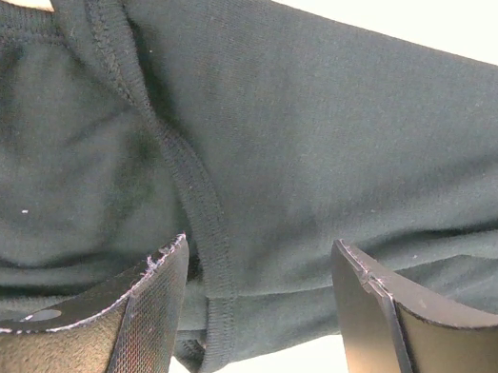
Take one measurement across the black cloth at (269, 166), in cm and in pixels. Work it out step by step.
Real size ≈ 17.3 cm
Edges: (269, 1), (269, 352)
Size in the image = 352 − 1 = 351 px
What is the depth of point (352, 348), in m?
0.115
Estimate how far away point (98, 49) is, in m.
0.147
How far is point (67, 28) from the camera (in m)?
0.143
